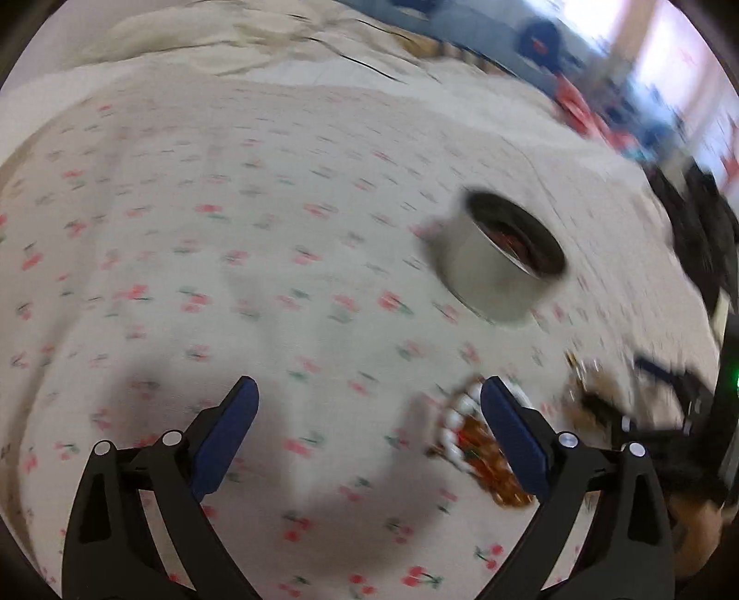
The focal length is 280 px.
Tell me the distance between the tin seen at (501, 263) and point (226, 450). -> 15.5 centimetres.
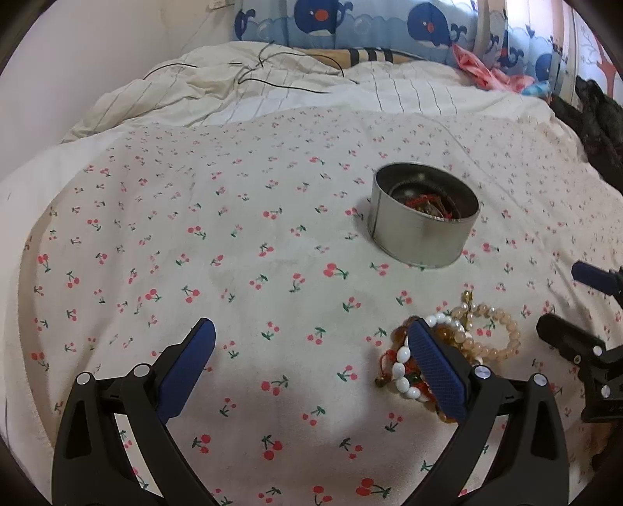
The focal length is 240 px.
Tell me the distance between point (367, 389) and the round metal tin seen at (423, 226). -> 11.2 centimetres.
